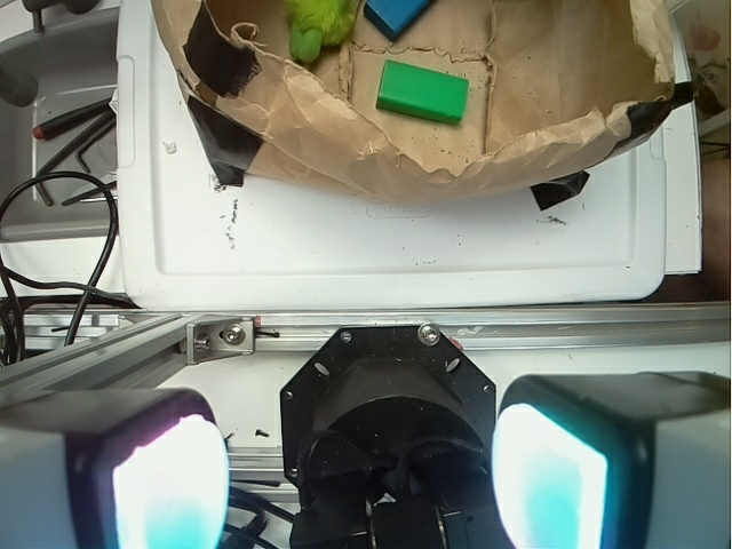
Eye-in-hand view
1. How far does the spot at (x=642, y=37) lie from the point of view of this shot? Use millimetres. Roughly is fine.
157 mm from the camera.
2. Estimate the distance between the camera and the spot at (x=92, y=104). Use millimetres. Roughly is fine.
The camera is 348 mm from the spot at (x=92, y=104).
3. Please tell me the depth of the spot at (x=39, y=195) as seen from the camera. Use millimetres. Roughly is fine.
About 340 mm from the camera.
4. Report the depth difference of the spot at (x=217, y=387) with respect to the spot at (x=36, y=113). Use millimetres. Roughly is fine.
My estimate is -56 mm.
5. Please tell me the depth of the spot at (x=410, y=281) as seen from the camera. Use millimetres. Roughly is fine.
I'd say 278 mm.
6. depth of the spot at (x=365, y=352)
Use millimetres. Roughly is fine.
Depth: 274 mm.
